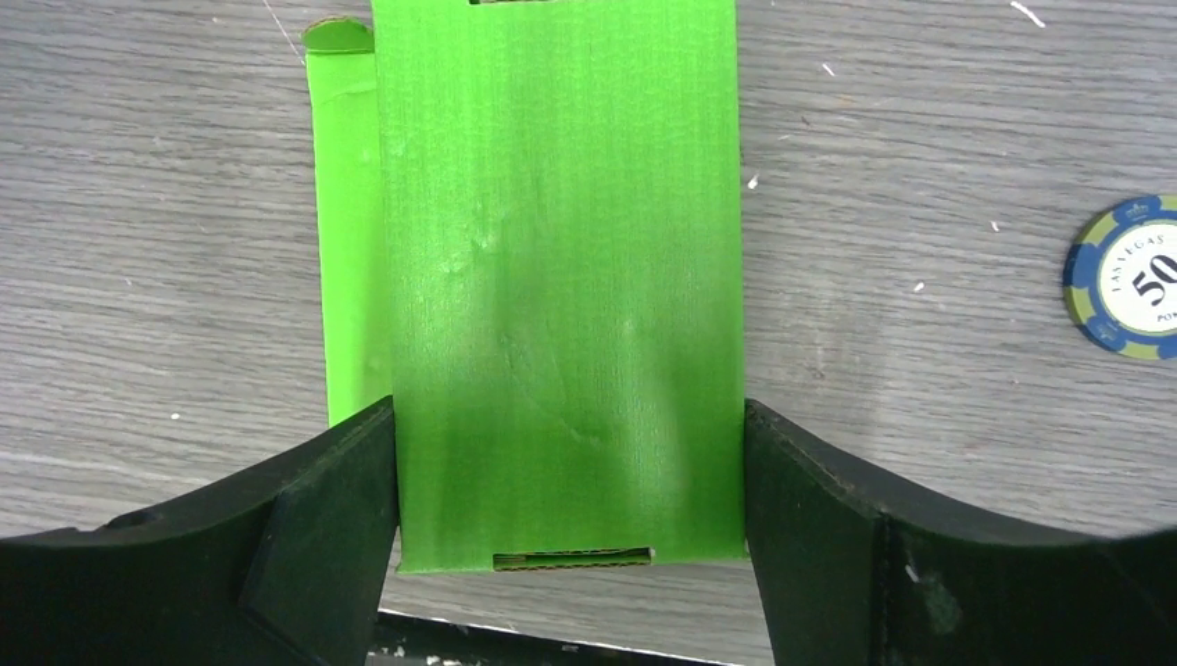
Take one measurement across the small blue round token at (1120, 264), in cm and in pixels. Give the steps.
Physical size ≈ 3.6 cm
Opposite edges: (1120, 206), (1120, 353)
Size in pixels = 353 - 206 = 147 px
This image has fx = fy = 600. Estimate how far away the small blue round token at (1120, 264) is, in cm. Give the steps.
Depth = focal length * physical size / size in pixels = 600 * 3.6 / 147 = 14.7 cm
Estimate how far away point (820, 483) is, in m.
0.095
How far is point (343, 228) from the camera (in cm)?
15.6
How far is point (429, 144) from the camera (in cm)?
12.3
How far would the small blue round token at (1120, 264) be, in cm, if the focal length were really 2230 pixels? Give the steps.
Depth = focal length * physical size / size in pixels = 2230 * 3.6 / 147 = 54.6 cm
